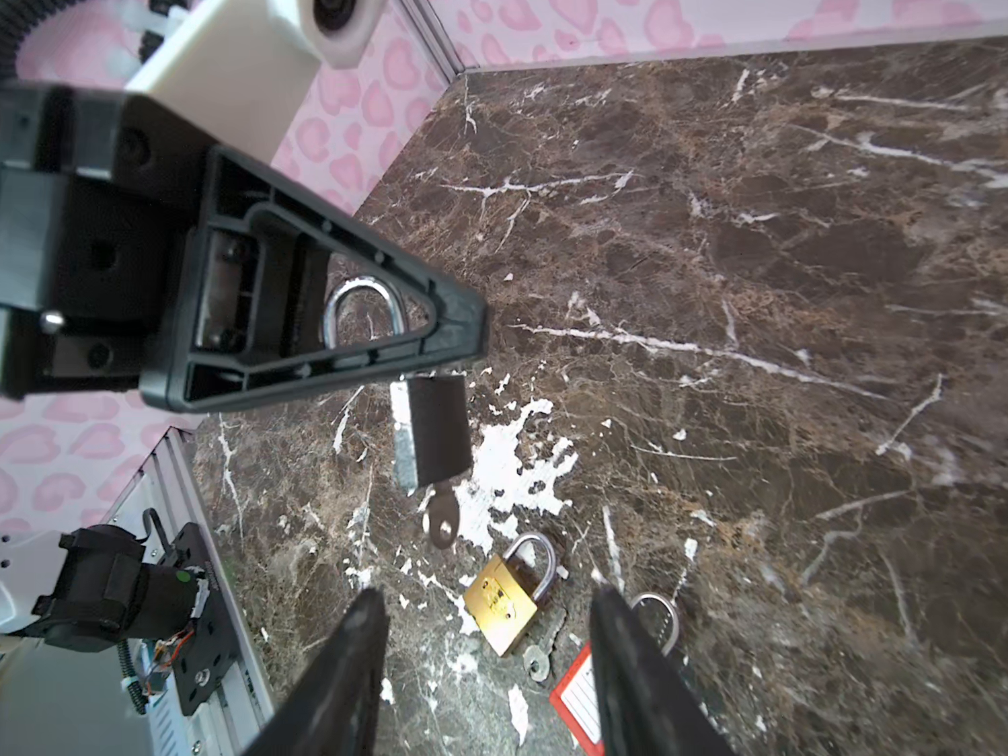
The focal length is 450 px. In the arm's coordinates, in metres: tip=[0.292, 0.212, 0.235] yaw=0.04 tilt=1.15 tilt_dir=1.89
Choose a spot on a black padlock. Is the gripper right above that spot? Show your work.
Black padlock: pixel (435, 430)
Going straight down, the gripper lands at: (686, 656)
Error right in the image ≈ -0.017 m
Error up in the image ≈ 0.045 m
Image right, in the arm's axes = (cos(yaw), sin(yaw)) = (cos(0.04), sin(0.04)) = (0.999, 0.040)
Image up, in the arm's axes = (-sin(yaw), cos(yaw)) = (-0.040, 0.999)
Move = error right × image right + error up × image up = -0.017 × (0.999, 0.040) + 0.045 × (-0.040, 0.999) = (-0.019, 0.044) m
Goal = tip + move = (0.292, 0.212) + (-0.019, 0.044) = (0.273, 0.256) m
Length of the move = √((-0.019)² + 0.044²) = 0.048 m
Lined up (within 0.02 m)? 0.048 ≥ 0.02, so no
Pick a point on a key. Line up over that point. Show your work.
Key: pixel (440, 526)
Going straight down, the gripper lands at: (686, 656)
Error right in the image ≈ -0.170 m
Error up in the image ≈ 0.089 m
Image right, in the arm's axes = (cos(yaw), sin(yaw)) = (cos(0.04), sin(0.04)) = (0.999, 0.040)
Image up, in the arm's axes = (-sin(yaw), cos(yaw)) = (-0.040, 0.999)
Move = error right × image right + error up × image up = -0.170 × (0.999, 0.040) + 0.089 × (-0.040, 0.999) = (-0.173, 0.082) m
Goal = tip + move = (0.292, 0.212) + (-0.173, 0.082) = (0.119, 0.294) m
Length of the move = √((-0.173)² + 0.082²) = 0.191 m
Lined up already (within 0.02 m)? 0.191 ≥ 0.02, so no
